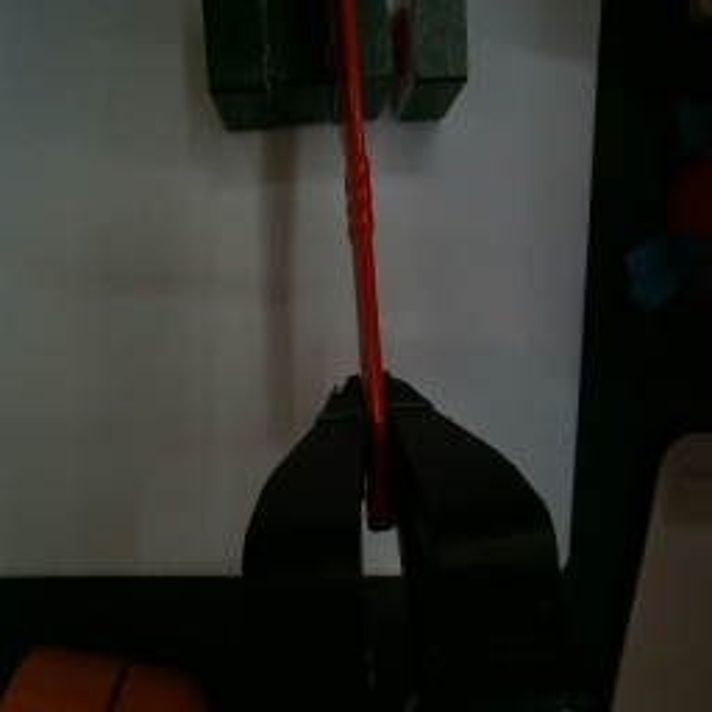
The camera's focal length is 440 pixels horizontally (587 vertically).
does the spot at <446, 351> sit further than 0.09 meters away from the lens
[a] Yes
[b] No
a
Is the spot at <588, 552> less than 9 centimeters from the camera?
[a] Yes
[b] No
b
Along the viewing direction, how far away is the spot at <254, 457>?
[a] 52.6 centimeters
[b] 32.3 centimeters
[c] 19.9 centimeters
c
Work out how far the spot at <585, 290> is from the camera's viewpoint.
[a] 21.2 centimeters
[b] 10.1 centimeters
a
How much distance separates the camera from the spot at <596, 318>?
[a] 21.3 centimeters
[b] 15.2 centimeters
a
